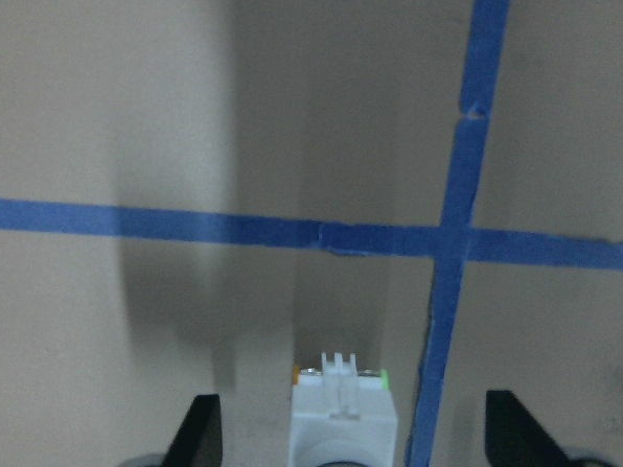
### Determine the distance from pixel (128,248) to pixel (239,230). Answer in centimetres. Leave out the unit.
3.6

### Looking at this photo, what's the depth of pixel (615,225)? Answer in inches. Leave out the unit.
6.0

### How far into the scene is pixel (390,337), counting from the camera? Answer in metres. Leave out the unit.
0.164

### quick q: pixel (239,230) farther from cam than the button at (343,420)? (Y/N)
Y

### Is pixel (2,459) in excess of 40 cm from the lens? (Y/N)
N

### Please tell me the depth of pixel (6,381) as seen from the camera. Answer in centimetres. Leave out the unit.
16.8

